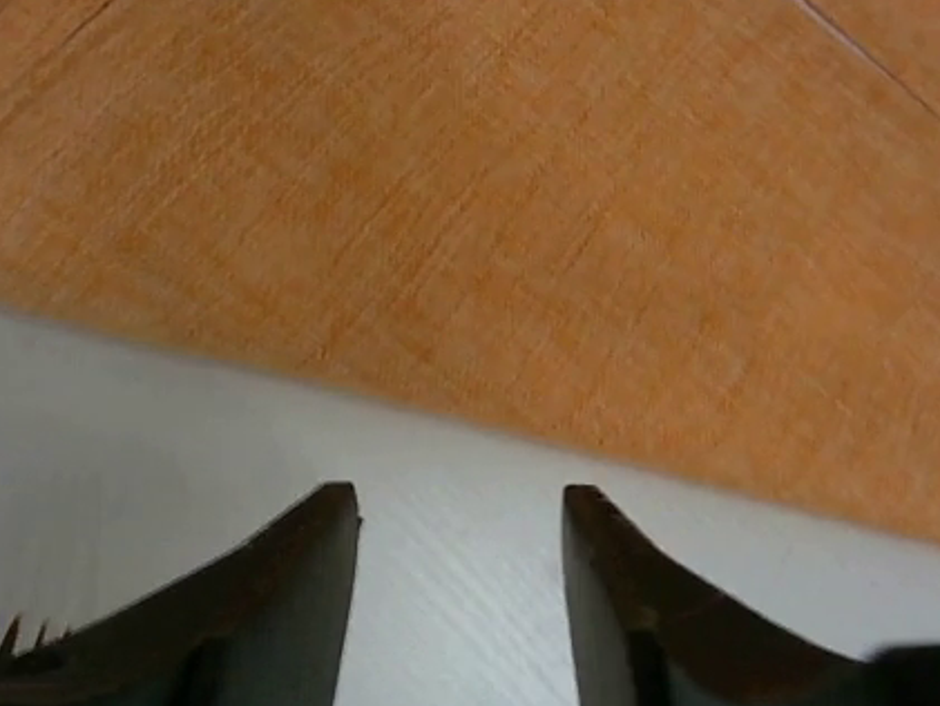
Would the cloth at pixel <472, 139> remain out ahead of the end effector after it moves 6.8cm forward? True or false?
true
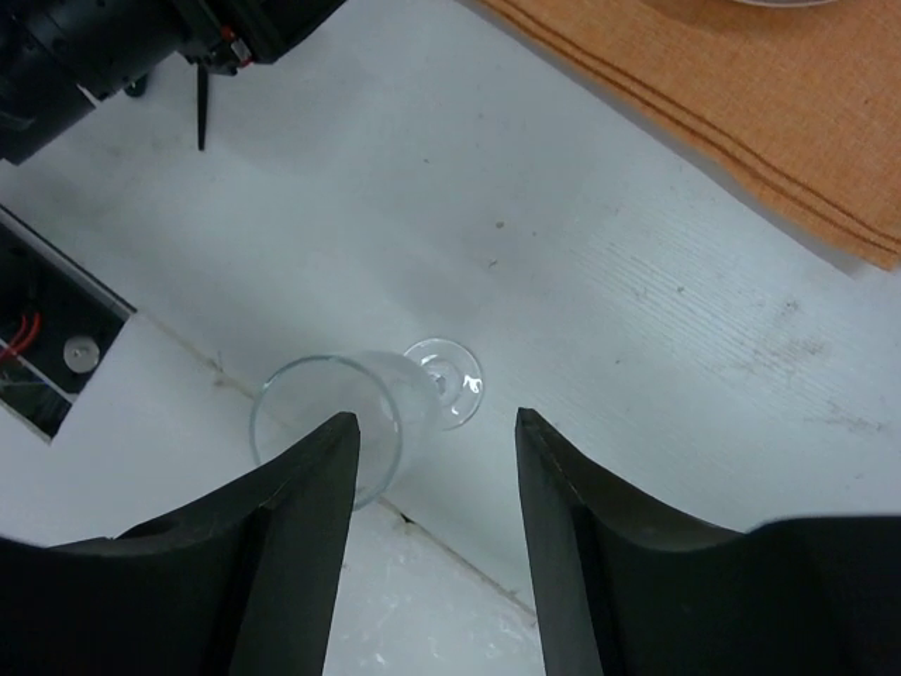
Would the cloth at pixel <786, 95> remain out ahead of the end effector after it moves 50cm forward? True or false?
false
